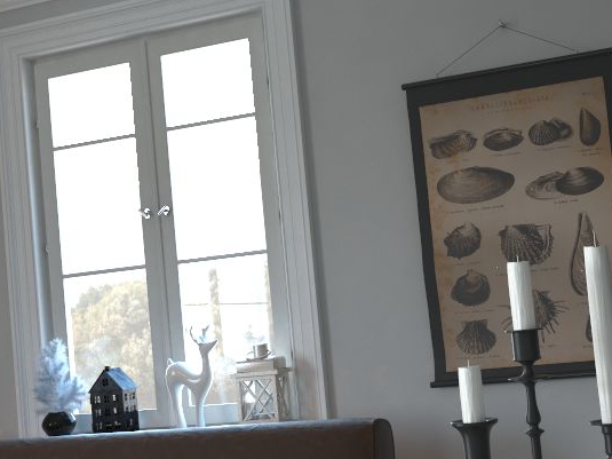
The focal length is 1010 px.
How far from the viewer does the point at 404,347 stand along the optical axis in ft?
12.4

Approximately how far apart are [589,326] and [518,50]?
40.6 inches

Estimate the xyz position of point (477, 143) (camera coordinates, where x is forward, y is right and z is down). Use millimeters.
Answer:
(3674, 625, -312)

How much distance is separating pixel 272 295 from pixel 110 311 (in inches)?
30.2

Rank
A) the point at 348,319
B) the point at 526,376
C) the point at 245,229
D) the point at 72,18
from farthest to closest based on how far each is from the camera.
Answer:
the point at 72,18, the point at 245,229, the point at 348,319, the point at 526,376

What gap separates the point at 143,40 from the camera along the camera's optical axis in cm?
435

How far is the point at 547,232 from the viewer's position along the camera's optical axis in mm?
3558

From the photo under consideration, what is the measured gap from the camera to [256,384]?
12.6 ft

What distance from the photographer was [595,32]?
3573 mm

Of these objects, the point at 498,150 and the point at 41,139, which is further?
the point at 41,139

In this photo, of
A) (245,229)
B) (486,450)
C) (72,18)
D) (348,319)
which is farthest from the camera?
(72,18)

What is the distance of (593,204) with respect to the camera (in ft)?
11.5

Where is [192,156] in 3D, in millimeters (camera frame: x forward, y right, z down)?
(4245, -465, -301)

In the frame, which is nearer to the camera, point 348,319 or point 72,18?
point 348,319

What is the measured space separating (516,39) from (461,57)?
0.21 m

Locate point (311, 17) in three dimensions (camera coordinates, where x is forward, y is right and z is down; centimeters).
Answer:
(402, 2, -83)

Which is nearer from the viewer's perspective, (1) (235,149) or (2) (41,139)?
(1) (235,149)

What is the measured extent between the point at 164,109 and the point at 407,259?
126cm

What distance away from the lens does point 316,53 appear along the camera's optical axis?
13.1ft

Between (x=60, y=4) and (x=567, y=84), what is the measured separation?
7.35ft

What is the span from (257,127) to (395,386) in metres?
1.18

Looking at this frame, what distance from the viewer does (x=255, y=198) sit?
4.12 metres

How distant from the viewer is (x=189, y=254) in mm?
4226
